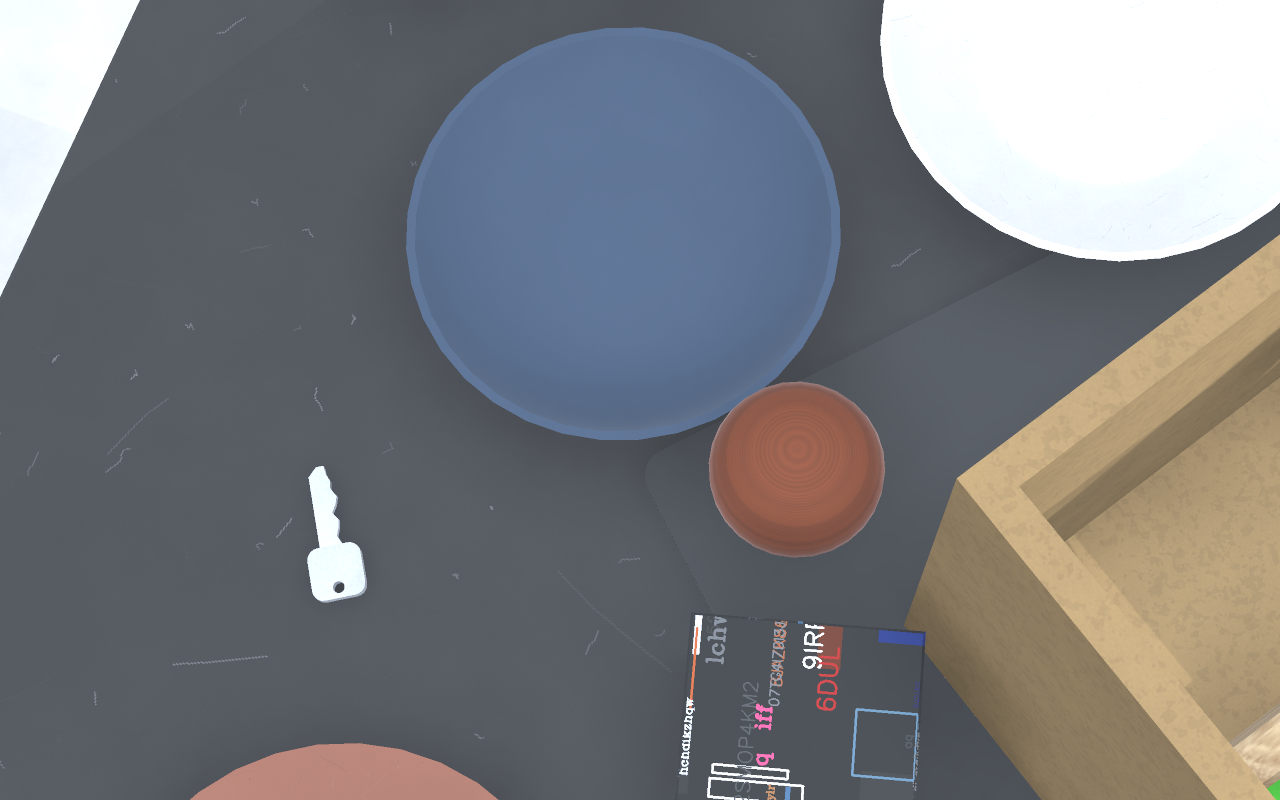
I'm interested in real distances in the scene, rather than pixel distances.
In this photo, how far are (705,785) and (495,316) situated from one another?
194mm

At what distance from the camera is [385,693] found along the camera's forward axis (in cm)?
74.2

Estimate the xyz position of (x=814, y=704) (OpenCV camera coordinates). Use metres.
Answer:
(0.051, 0.089, 0.651)

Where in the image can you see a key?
(332, 551)

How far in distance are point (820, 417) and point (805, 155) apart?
0.342 ft

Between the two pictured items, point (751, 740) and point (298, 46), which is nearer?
point (751, 740)

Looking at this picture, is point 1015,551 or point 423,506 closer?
point 1015,551

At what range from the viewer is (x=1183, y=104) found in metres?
0.772

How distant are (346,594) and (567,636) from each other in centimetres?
7.5

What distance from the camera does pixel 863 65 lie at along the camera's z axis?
2.587 feet

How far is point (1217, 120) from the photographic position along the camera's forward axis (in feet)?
2.525

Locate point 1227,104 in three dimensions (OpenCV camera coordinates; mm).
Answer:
(203, -102, 771)

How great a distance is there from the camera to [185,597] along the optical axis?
0.754 m

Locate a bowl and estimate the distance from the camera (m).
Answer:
[623,233], 0.774 m

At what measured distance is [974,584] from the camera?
58.7 cm

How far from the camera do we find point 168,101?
2.626 ft

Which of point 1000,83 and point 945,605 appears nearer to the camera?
point 945,605

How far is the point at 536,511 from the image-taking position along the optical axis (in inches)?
29.71

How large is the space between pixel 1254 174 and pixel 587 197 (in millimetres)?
226
